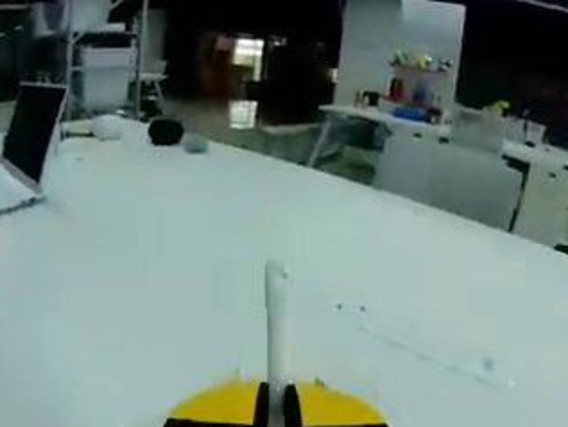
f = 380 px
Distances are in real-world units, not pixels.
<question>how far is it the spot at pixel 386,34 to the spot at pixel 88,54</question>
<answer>about 413.1 cm</answer>
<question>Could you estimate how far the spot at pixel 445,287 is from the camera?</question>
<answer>about 60.2 cm</answer>
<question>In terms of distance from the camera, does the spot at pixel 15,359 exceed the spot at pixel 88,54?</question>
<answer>no</answer>
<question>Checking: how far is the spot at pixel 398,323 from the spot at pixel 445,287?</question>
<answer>about 15.5 cm</answer>
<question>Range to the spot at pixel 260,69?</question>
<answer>about 532.3 cm</answer>
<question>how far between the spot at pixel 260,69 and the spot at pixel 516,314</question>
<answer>about 536.8 cm</answer>
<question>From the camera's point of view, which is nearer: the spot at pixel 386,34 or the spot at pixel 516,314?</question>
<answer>the spot at pixel 516,314</answer>
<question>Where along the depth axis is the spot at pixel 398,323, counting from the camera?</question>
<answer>about 50.1 cm</answer>
